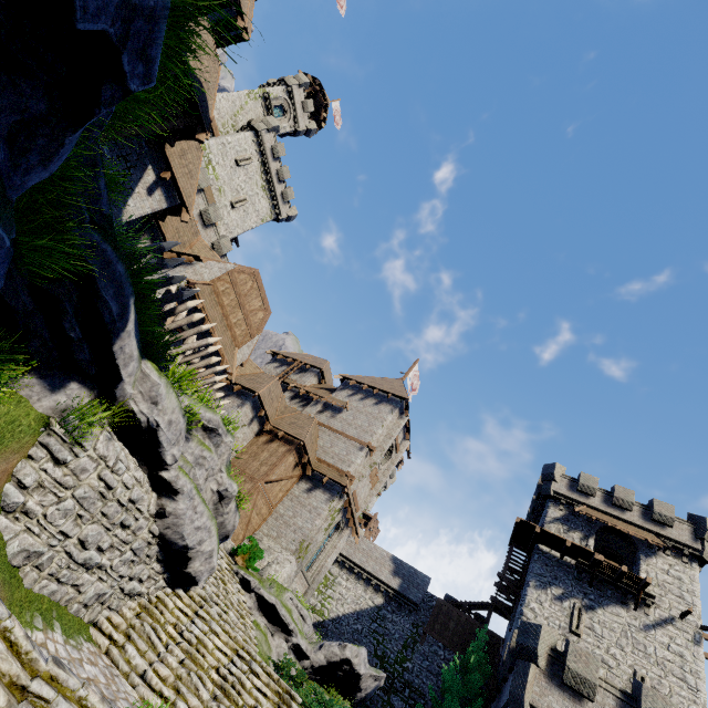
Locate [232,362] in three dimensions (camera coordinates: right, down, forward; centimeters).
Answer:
(-693, 47, 2025)

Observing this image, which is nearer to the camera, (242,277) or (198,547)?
(198,547)

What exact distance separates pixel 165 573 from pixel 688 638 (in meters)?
31.3

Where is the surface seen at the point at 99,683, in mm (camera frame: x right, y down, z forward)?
(-4947, 6384, 6867)

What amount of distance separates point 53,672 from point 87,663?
1.93m

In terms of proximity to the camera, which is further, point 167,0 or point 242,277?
point 242,277

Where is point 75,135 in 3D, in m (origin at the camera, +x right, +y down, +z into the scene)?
(-2.27, -1.78, 2.88)

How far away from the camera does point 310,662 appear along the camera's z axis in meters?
19.5

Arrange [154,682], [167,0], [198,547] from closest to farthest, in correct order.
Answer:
[167,0], [154,682], [198,547]

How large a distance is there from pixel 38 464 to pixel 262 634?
15931 mm

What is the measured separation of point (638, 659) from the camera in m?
21.8

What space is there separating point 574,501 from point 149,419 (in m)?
33.3

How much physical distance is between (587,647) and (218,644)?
80.9ft

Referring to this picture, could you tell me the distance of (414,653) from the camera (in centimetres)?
2938

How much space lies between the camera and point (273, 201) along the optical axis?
45000 mm

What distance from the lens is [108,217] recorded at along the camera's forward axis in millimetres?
5805

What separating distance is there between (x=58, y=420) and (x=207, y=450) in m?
4.53

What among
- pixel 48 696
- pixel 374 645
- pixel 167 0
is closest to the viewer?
pixel 167 0

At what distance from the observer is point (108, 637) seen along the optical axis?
28.2 feet

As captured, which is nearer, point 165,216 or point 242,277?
point 165,216

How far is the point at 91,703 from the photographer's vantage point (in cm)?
583

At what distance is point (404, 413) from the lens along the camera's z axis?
2992cm

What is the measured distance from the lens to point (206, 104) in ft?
42.3
